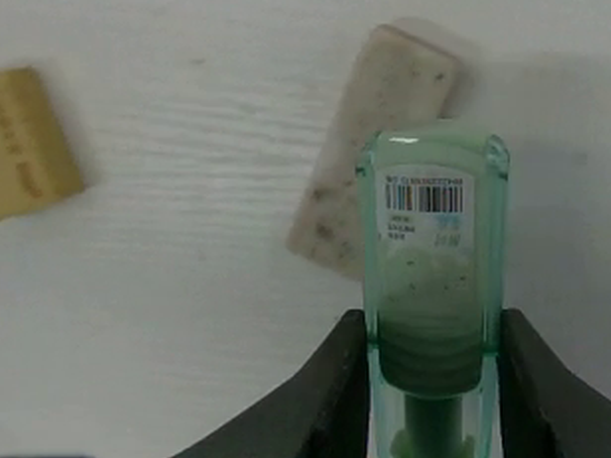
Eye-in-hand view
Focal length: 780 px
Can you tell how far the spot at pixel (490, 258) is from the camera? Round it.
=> Depth: 13cm.
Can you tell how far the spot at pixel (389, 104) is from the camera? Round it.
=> Depth: 17cm.
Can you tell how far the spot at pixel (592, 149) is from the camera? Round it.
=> Depth: 16cm.
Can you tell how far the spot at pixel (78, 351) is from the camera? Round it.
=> Depth: 22cm.
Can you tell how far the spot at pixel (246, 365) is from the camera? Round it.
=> Depth: 20cm.
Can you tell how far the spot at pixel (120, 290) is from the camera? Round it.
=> Depth: 21cm.
